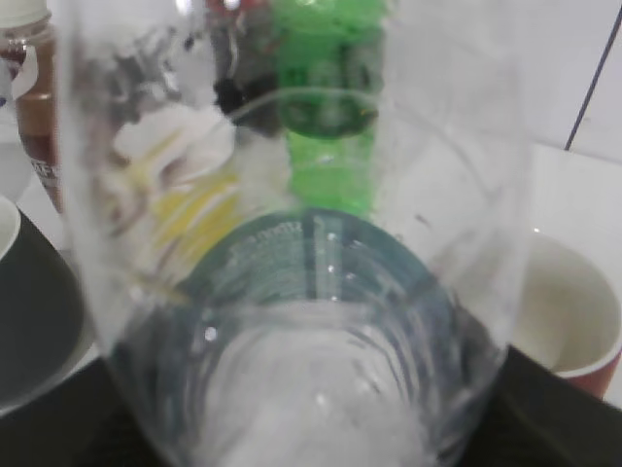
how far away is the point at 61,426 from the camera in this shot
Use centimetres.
6.2

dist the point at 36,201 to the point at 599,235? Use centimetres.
46.4

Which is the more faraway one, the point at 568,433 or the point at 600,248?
point at 600,248

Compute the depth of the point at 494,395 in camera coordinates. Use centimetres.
7.2

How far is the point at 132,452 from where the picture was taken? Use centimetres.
6.2

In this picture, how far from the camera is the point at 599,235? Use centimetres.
34.7

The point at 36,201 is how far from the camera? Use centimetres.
43.2

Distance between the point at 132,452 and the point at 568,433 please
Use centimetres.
5.6

